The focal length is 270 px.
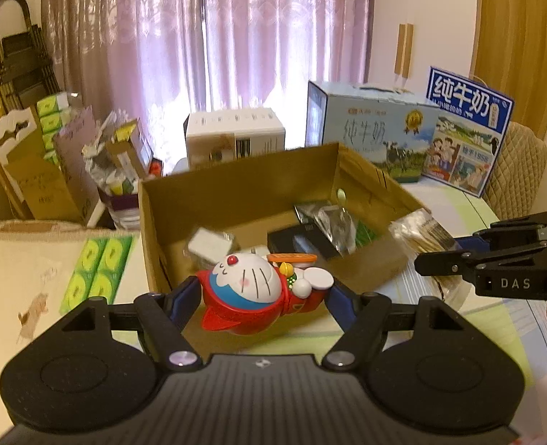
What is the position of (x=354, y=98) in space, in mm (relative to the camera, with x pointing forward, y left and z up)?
(421, -144, 215)

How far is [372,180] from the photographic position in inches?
15.02

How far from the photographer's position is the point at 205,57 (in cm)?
110.8

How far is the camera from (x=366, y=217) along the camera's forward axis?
1.386 feet

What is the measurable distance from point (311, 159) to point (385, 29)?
37.80 inches

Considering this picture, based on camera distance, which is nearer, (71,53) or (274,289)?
(274,289)

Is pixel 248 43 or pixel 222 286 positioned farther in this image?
pixel 248 43

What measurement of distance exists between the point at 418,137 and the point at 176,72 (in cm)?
121.7

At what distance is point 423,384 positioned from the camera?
4.6 centimetres

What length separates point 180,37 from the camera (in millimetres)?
1048

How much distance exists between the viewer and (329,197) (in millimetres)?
506

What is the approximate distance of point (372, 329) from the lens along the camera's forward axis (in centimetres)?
7.5

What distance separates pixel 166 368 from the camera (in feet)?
0.185

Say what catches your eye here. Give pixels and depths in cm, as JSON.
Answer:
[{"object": "open cardboard box", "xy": [241, 189], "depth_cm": 40.4}, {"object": "white box", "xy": [234, 134], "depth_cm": 43.8}]

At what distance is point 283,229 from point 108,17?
1.470 metres

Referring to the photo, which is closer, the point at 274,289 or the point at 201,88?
the point at 274,289

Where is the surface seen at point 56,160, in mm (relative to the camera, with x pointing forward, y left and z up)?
(701, 764, 214)

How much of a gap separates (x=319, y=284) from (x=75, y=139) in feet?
3.579
